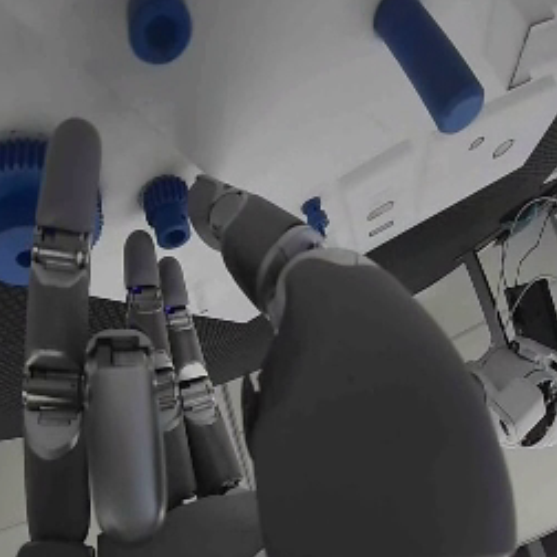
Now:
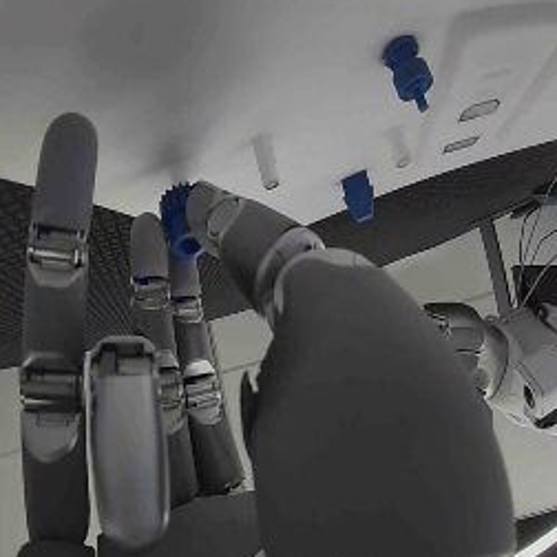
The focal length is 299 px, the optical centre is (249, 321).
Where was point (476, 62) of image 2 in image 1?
[365, 189]
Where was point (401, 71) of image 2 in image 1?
[308, 219]
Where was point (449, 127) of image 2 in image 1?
[368, 221]
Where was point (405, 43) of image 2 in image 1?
[310, 201]
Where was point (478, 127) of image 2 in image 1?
[394, 213]
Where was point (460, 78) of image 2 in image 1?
[359, 199]
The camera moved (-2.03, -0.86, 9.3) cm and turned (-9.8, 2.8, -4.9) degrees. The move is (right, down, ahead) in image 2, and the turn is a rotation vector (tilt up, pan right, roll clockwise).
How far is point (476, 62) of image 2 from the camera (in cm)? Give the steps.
Same point in image 1: (365, 189)
Lens distortion: too large to triangulate
Estimated depth ≈ 9.0 cm
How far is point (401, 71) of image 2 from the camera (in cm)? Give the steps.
Same point in image 1: (308, 219)
Lens distortion: too large to triangulate
Estimated depth ≈ 8.7 cm
